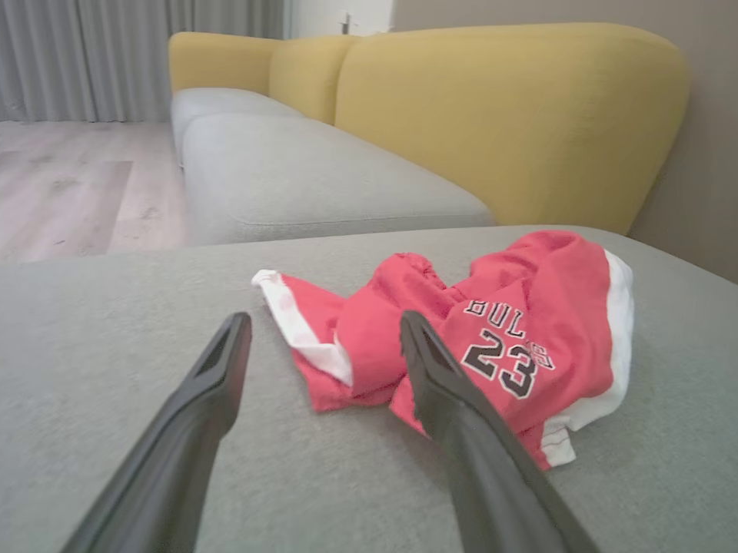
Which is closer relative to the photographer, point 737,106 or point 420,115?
point 737,106

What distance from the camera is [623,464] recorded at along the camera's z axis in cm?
22.3

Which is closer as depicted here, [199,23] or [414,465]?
[414,465]

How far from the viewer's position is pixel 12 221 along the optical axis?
1.168 m

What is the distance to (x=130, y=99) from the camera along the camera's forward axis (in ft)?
9.742

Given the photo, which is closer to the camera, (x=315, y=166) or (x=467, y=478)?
(x=467, y=478)

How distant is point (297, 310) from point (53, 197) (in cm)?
171.3

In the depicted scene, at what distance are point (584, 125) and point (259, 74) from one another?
2.365 m

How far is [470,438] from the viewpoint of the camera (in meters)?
0.070

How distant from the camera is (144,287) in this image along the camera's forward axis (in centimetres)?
29.6

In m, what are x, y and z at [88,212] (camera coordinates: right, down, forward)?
(-1.072, -0.251, 1.322)

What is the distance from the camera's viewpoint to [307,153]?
874mm

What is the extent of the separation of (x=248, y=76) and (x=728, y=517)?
287.8 centimetres

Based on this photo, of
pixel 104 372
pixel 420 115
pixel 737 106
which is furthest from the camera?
pixel 420 115

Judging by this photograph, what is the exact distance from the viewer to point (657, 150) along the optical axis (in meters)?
0.798

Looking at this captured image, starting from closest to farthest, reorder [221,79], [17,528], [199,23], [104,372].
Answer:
[17,528]
[104,372]
[221,79]
[199,23]

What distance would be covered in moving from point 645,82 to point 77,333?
0.902 m

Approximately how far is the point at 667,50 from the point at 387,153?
0.584m

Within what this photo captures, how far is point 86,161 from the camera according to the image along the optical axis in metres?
1.873

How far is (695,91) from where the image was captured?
790 mm

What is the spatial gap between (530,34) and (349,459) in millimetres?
904

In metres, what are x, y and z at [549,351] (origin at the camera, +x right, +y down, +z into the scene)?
(0.103, 0.043, 0.225)

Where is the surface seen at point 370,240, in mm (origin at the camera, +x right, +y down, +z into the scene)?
(2, -43, 455)
